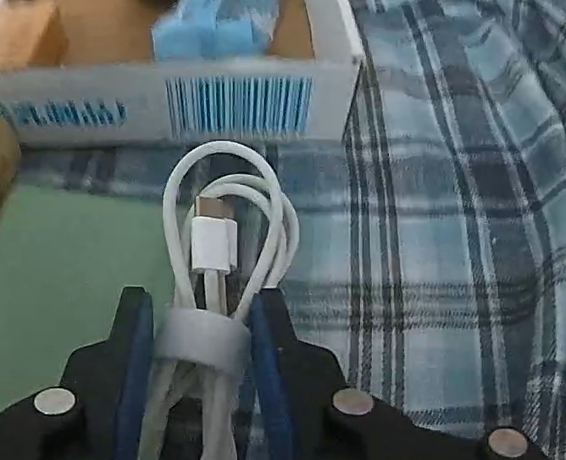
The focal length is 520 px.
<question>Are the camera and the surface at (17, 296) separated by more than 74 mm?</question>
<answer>Yes.</answer>
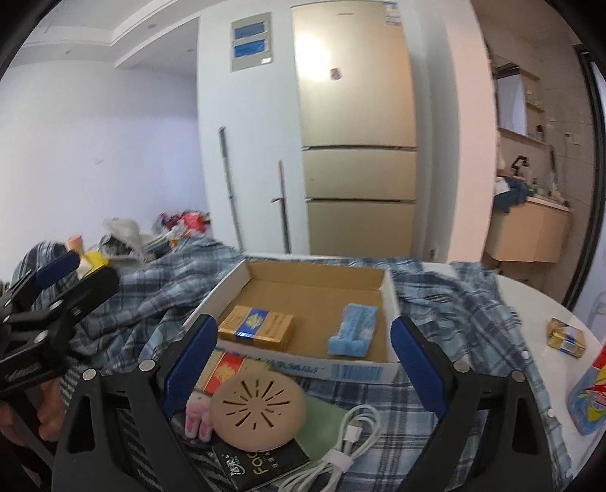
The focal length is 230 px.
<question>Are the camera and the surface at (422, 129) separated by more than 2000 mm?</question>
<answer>No.</answer>
